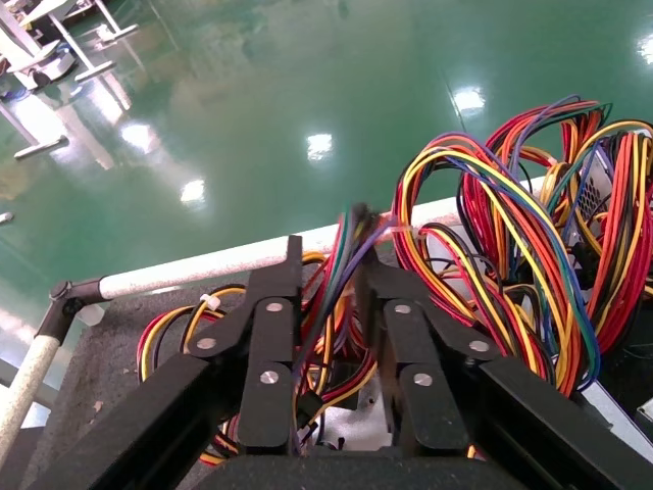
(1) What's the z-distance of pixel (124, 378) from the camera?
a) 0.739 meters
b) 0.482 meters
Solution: b
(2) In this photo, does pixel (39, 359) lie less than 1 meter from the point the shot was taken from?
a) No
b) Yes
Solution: b
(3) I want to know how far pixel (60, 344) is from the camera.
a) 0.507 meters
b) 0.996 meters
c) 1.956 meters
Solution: a
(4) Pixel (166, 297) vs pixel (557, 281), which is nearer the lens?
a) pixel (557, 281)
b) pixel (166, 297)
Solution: a
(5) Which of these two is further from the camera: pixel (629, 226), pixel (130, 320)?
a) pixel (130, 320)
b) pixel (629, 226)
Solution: a
